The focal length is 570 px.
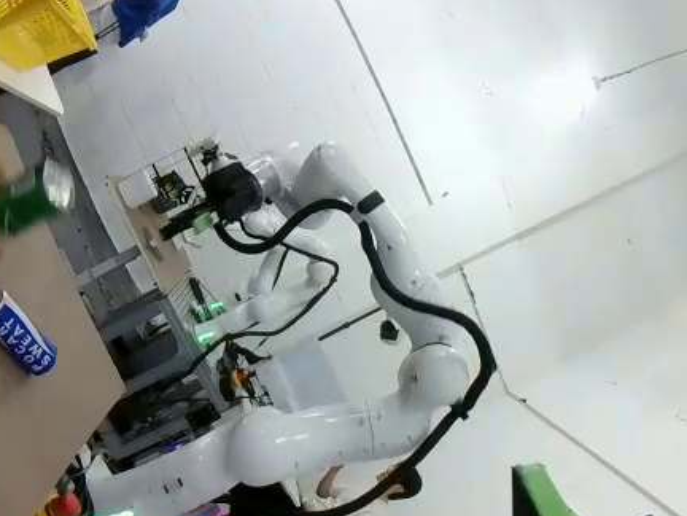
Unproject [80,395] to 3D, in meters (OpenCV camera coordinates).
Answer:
(-0.442, 0.220, 0.873)

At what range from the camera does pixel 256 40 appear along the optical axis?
4.269 meters

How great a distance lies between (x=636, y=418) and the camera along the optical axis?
3.180m

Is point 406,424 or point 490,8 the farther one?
point 490,8

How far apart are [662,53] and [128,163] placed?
4.638m

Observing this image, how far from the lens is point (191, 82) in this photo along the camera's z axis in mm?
4275

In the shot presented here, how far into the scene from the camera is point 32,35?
1107 millimetres

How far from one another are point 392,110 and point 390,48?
1.658 ft

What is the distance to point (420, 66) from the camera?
14.433 feet

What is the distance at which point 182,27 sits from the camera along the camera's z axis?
4200 millimetres

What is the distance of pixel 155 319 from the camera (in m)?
2.816

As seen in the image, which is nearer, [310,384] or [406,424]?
[406,424]

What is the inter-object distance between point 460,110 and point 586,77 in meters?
1.184

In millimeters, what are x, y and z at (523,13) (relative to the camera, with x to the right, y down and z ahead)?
(1481, -2077, 4384)

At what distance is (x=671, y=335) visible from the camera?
13.058ft

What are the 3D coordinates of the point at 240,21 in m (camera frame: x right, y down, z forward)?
(-0.796, -1.870, 4.235)

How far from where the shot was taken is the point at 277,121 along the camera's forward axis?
438.3 centimetres

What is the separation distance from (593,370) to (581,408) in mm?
568

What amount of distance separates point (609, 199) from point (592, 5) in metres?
1.724

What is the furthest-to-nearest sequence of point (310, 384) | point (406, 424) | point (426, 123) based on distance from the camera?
1. point (426, 123)
2. point (310, 384)
3. point (406, 424)

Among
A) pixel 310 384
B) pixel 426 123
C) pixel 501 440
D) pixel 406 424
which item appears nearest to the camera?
pixel 406 424

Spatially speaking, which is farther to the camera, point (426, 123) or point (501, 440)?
point (426, 123)

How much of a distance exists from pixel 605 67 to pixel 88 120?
14.137 feet
